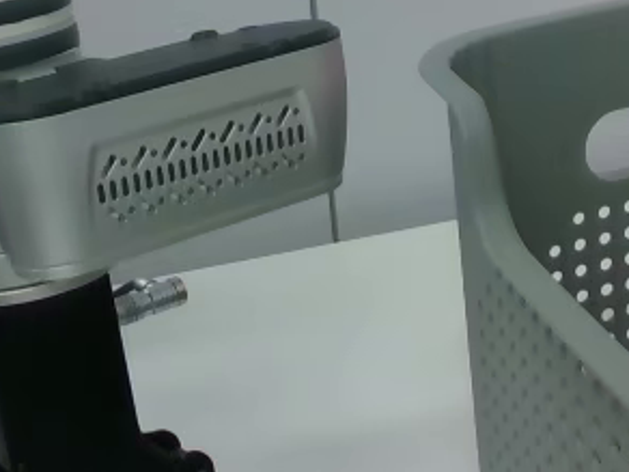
which nearer point (x=263, y=70) vs point (x=619, y=216) = Point (x=263, y=70)
more distant of point (x=227, y=380) / point (x=526, y=281) = Point (x=227, y=380)
point (x=147, y=91) ↔ point (x=235, y=59) distance = 3.0cm
depth reading for point (x=235, y=59) = 35.0cm
real distance point (x=263, y=70) to point (x=526, y=281) = 9.0cm
range point (x=304, y=117) to point (x=619, y=216) = 15.7cm
